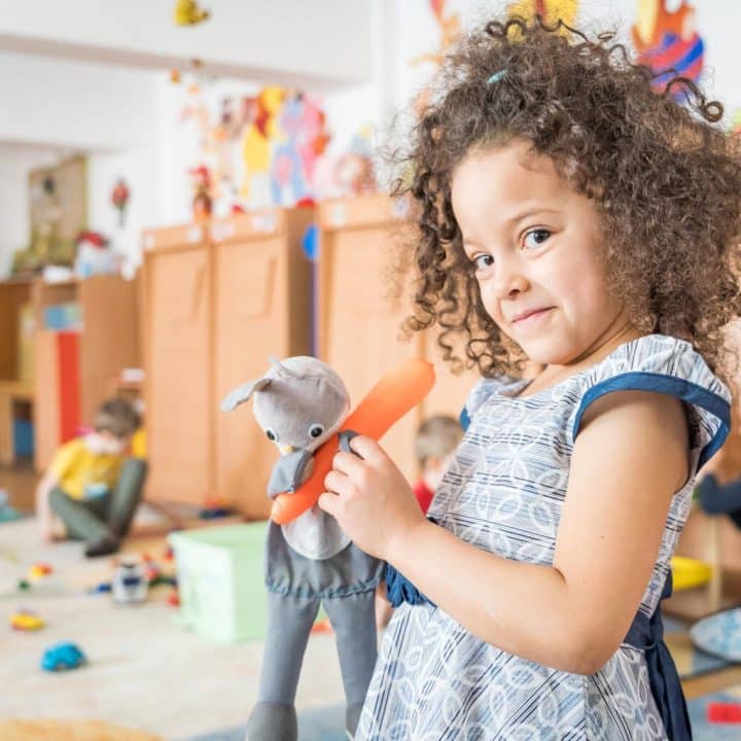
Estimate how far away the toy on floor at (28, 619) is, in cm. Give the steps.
Opposite edges: (10, 621), (45, 621)
Actual size ≈ 7.8 cm
Size in pixels = 45 − 10 = 35 px
Focal length ≈ 1010 px
Depth = focal length × actual size ÷ size in pixels = 1010 × 7.8 ÷ 35 = 225.1 cm
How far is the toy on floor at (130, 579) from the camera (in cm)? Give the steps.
Opposite edges: (129, 559), (129, 604)
Actual size ≈ 11.0 cm
Size in pixels = 604 − 559 = 45 px
Depth = focal length × actual size ÷ size in pixels = 1010 × 11.0 ÷ 45 = 246.9 cm
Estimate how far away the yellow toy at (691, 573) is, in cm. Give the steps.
Opposite edges: (671, 573), (711, 573)
Actual size ≈ 8.8 cm
Size in pixels = 711 − 671 = 40 px
Depth = focal length × actual size ÷ size in pixels = 1010 × 8.8 ÷ 40 = 222.2 cm
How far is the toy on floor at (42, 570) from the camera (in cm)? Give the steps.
Opposite edges: (28, 576), (53, 568)
Actual size ≈ 7.0 cm
Size in pixels = √((53 − 28)² + (576 − 568)²) = 26 px
Depth = focal length × actual size ÷ size in pixels = 1010 × 7.0 ÷ 26 = 271.9 cm
